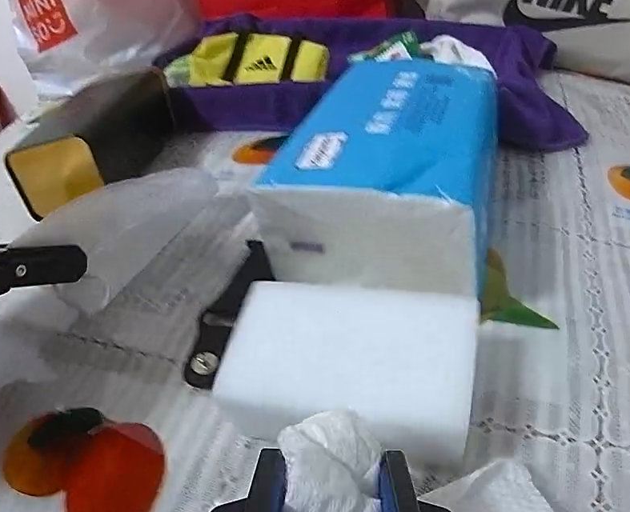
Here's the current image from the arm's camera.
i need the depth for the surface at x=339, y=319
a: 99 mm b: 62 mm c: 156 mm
c
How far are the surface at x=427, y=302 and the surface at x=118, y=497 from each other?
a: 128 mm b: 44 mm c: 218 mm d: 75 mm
a
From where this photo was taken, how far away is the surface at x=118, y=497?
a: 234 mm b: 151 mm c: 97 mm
b
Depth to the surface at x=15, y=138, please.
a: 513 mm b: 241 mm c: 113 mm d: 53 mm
a
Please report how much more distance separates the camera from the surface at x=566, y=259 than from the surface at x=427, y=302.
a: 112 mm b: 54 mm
b
